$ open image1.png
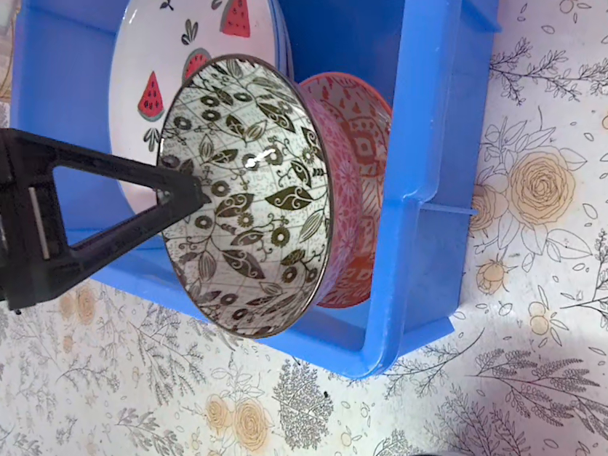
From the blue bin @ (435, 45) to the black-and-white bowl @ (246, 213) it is 141 mm.
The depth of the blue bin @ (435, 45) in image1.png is 190 mm.
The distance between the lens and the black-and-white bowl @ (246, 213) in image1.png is 290 mm.
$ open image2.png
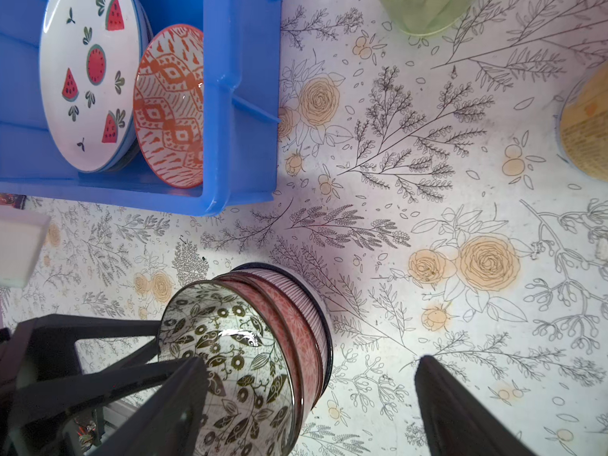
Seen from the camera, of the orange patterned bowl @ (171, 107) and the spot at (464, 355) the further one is the orange patterned bowl @ (171, 107).
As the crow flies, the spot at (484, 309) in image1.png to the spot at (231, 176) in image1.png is 159 mm.
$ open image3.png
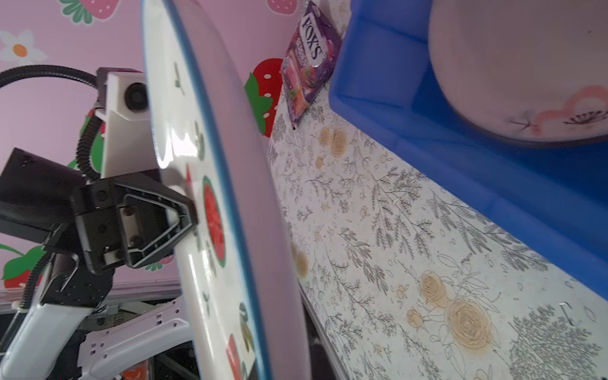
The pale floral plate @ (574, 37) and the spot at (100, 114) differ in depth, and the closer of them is the pale floral plate @ (574, 37).
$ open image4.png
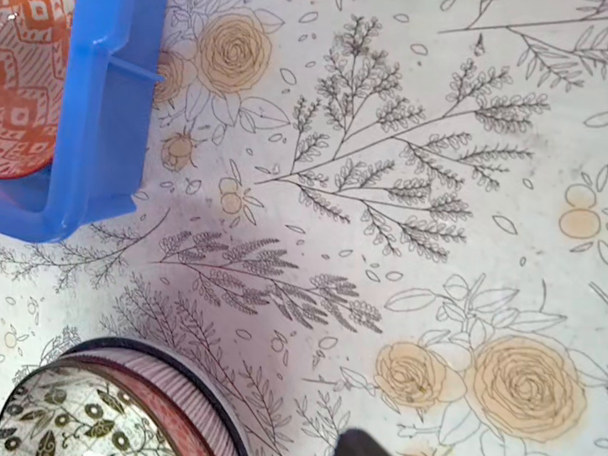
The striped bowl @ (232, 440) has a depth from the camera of 247 mm.
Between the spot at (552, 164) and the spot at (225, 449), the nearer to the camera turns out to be the spot at (225, 449).
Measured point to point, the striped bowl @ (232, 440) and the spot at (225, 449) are 10 mm apart.
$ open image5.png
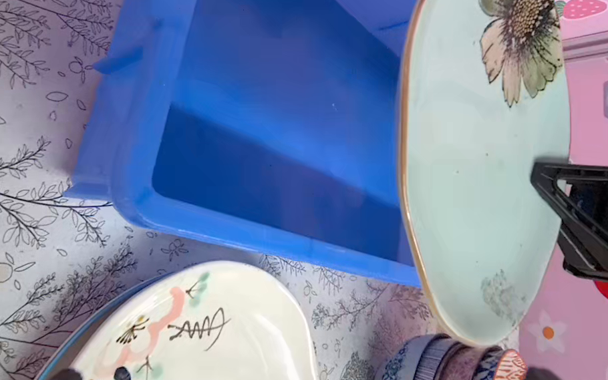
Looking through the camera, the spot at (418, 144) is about 192 mm away.
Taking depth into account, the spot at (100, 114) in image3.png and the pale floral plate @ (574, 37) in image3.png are 333 mm apart.
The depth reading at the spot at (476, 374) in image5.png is 377 mm.
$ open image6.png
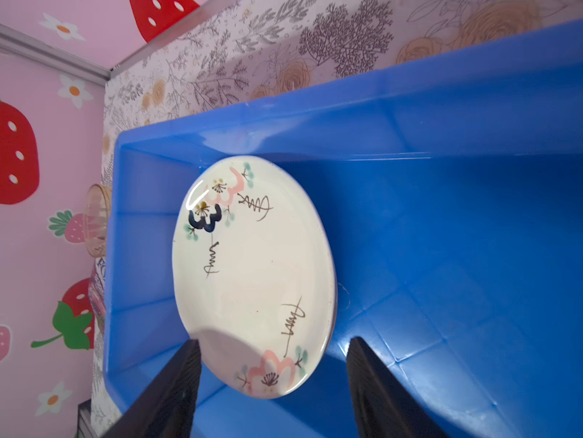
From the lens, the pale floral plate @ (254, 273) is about 225 mm away.
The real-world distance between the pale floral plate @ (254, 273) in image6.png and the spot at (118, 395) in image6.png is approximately 170 mm.
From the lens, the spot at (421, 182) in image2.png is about 205 mm away.
